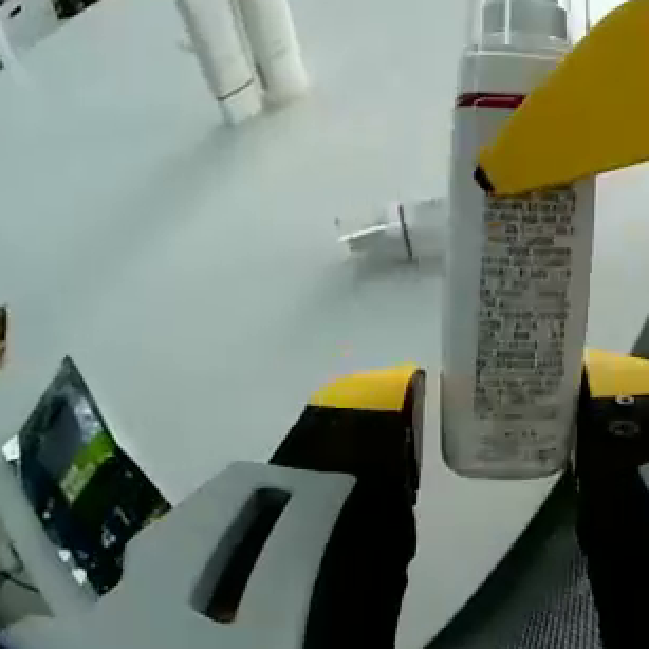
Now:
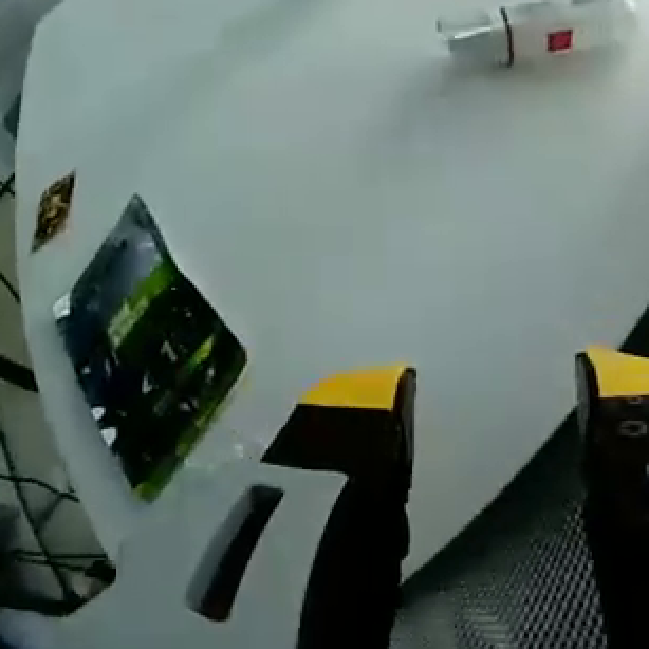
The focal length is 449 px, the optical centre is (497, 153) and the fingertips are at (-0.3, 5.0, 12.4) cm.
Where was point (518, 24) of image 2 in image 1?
[413, 225]
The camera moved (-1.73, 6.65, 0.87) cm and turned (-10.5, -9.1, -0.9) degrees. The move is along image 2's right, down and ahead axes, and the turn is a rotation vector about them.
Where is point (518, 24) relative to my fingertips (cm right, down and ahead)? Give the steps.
In image 1: (413, 225)
Lens distortion: small
Corrected for the turn = (413, 225) rotated by (10.5, 9.1, 0.9) degrees = (486, 141)
Parallax in y = 141 - 24 = 117 px
Pixels from centre = 141 - 153 = -12 px
Depth = (focal length * move down - pixels from centre * move ahead) / parallax = (449 * 6.65 - (-12) * 0.87) / 117 = (2985.85 - (-10.44)) / 117 = 2996.29 / 117 = 25.6 cm
Right of the camera ~ 1.3 cm
Down from the camera ~ -7.6 cm
Offset = (right, down, depth) - fingertips = (1.3, -7.6, 25.6) - (-0.3, 5.0, 12.4) = (1.6, -12.6, 13.2) cm
Between the fingers? no
